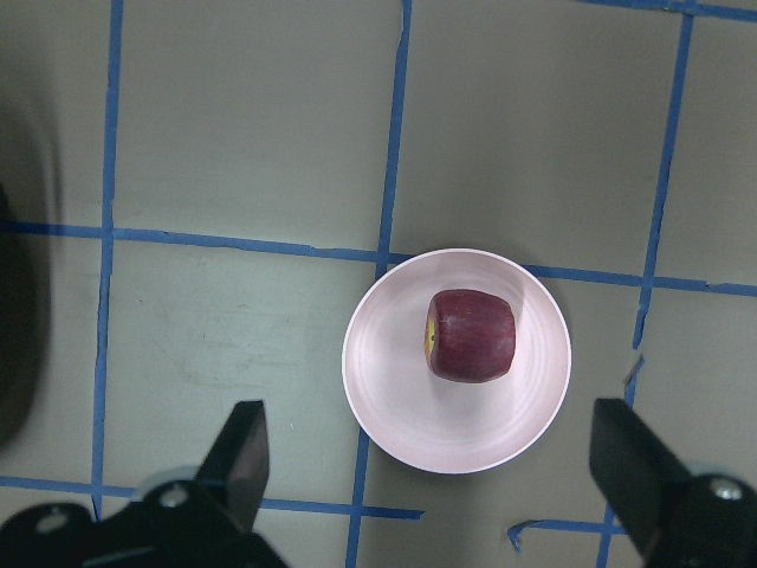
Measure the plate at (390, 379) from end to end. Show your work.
Real span: about 19.2 cm
Edge pixels: (343, 361), (571, 361)
Span in pixels = 571 - 343 = 228 px
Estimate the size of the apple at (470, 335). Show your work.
Real span: about 7.0 cm
Edge pixels: (470, 290), (470, 382)
Span in pixels = 382 - 290 = 92 px
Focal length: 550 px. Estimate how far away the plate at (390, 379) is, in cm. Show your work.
Depth = focal length * real span / span in pixels = 550 * 19.2 / 228 = 46.3 cm
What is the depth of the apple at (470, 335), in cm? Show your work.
Depth = focal length * real span / span in pixels = 550 * 7.0 / 92 = 41.8 cm
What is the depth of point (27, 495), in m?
0.50
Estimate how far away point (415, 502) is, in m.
0.51
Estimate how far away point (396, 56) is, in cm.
44.6
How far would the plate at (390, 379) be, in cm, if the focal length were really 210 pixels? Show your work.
Depth = focal length * real span / span in pixels = 210 * 19.2 / 228 = 17.7 cm
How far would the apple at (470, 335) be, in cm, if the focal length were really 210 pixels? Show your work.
Depth = focal length * real span / span in pixels = 210 * 7.0 / 92 = 16.0 cm
